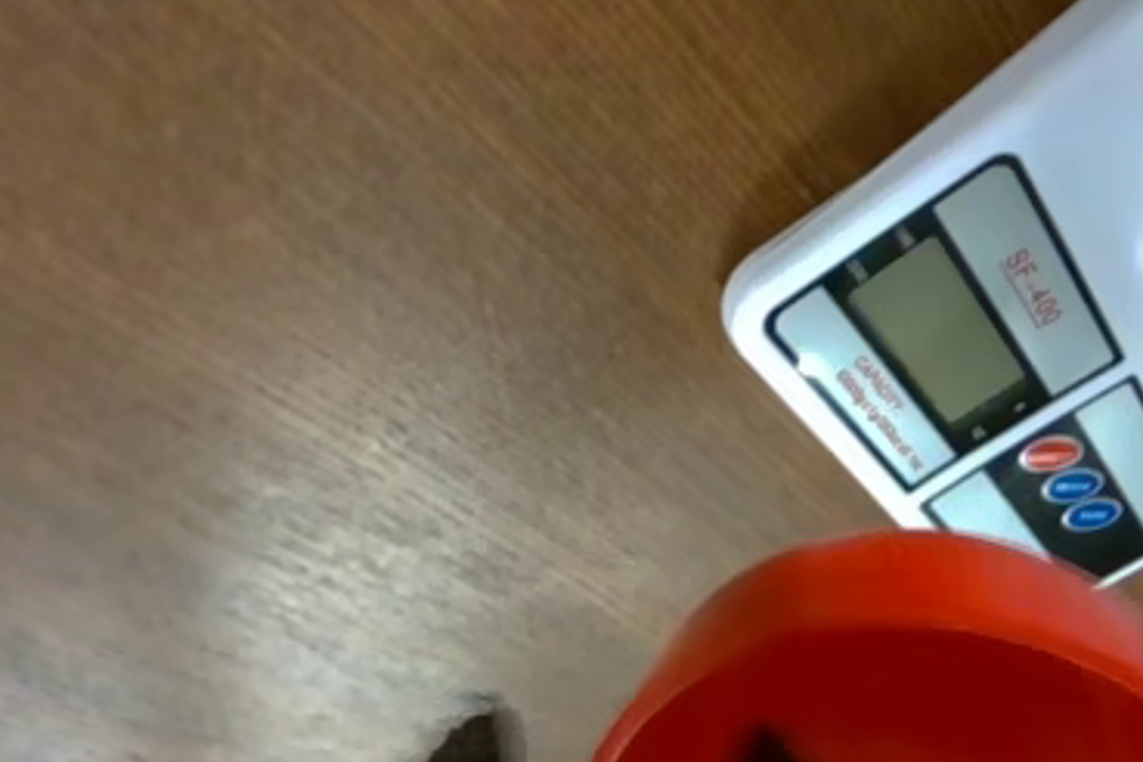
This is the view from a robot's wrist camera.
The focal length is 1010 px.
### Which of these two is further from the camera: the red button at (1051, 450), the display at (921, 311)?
The red button sits farther back.

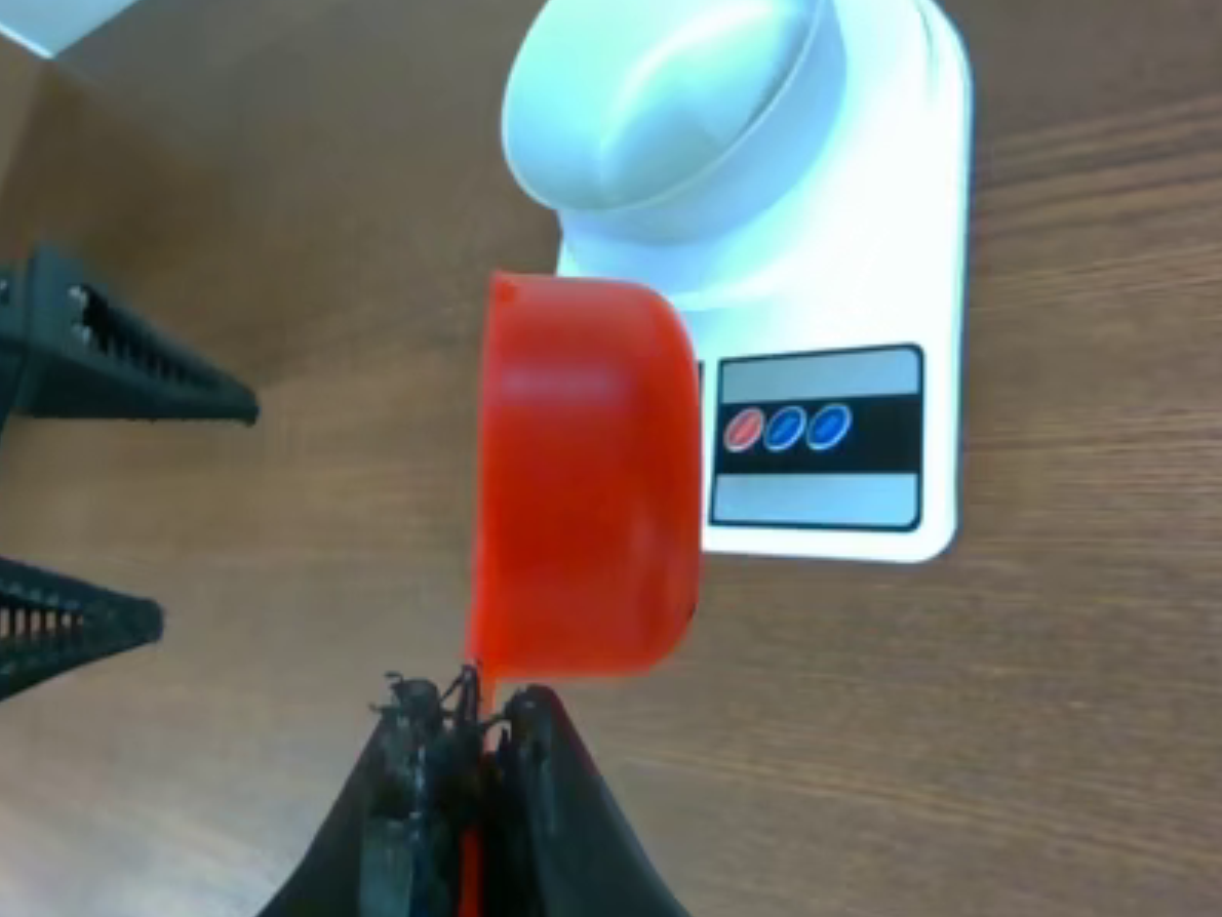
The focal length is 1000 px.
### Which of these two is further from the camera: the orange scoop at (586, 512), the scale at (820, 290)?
The scale sits farther back.

